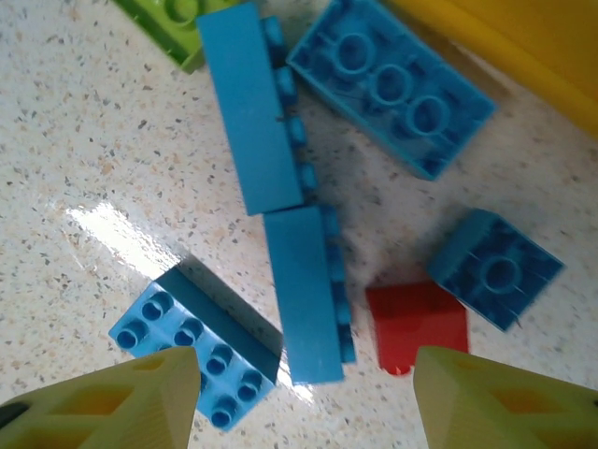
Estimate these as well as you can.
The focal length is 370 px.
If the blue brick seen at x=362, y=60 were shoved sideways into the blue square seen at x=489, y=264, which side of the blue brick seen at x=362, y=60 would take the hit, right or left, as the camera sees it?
right
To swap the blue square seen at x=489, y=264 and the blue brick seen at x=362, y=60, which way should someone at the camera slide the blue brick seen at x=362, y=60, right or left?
right
